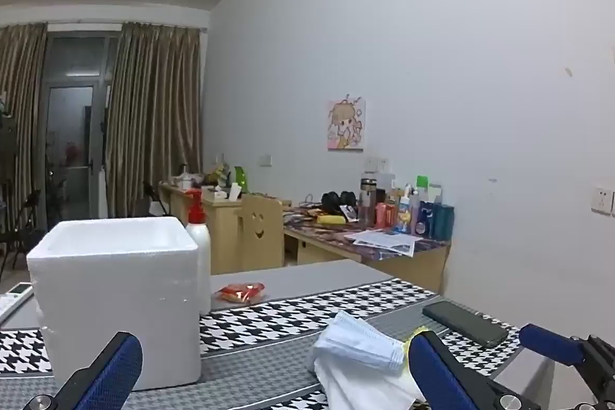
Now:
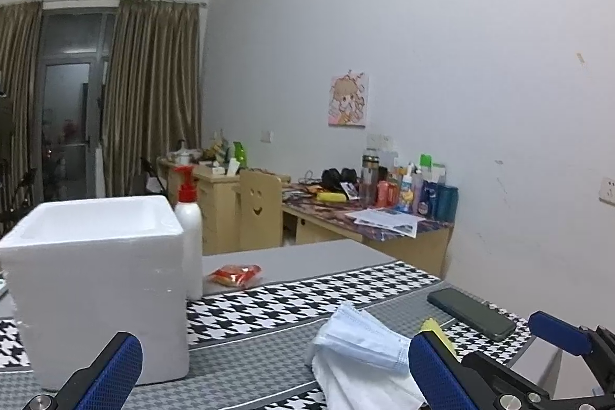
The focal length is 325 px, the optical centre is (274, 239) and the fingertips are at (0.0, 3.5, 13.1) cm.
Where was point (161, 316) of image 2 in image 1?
[178, 323]
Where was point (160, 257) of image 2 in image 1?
[177, 270]
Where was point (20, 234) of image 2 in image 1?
[46, 247]
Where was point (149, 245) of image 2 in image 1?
[166, 259]
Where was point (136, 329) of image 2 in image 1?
[148, 335]
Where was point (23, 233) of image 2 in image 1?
[49, 247]
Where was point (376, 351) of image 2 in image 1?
[372, 353]
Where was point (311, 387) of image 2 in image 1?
[314, 389]
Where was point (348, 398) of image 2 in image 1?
[348, 398]
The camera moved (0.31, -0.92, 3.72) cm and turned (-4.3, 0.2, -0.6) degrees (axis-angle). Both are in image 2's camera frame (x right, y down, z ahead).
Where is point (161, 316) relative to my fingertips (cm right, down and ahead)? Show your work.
Same point in image 1: (178, 323)
Lens distortion: small
With the camera's turn undone = (178, 323) rotated by (4.3, -0.2, 0.6) degrees = (178, 297)
Disparity in y = 297 - 316 = -19 px
Pixels from centre = 297 - 239 = 58 px
Depth = (focal length * move down - pixels from centre * move ahead) / disparity = (325 * (-0.92) - 58 * 3.72) / (-19) = (-299 - 215.76) / (-19) = -514.76 / (-19) = 27.1 cm
Right of the camera ~ -10.1 cm
Down from the camera ~ 6.8 cm
Offset = (right, down, depth) - fingertips = (-10.1, 6.8, 27.1) - (0.0, 3.5, 13.1) = (-10.1, 3.3, 14.0) cm
If I closed now, would that point be between the fingertips? no
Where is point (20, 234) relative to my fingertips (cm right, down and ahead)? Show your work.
Same point in image 1: (46, 247)
Lens distortion: too large to triangulate
Depth ~ 22.7 cm
Right of the camera ~ -23.0 cm
Down from the camera ~ -0.4 cm
Offset = (right, down, depth) - fingertips = (-23.0, -0.4, 22.7) - (0.0, 3.5, 13.1) = (-23.0, -3.9, 9.6) cm
If I closed now, would that point be between the fingertips? no
